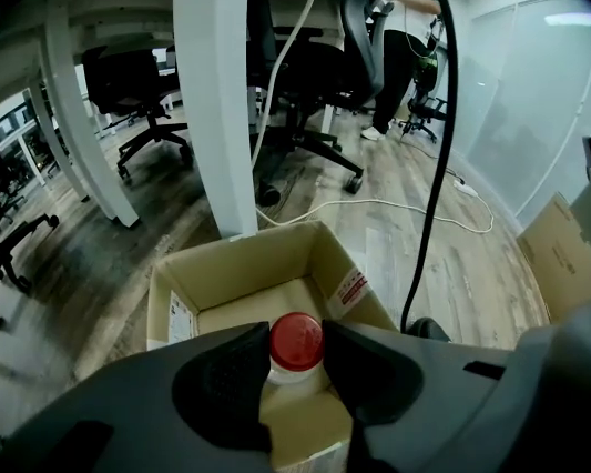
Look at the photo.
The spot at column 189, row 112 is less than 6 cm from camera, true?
nope
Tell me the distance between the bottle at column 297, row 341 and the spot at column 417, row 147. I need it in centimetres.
roughly 211.5 cm
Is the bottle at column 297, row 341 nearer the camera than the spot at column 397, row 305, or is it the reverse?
the bottle at column 297, row 341
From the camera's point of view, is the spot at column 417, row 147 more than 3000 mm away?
nope
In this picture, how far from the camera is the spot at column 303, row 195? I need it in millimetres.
roughly 603 mm
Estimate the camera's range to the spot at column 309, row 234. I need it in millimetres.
roughly 298 mm
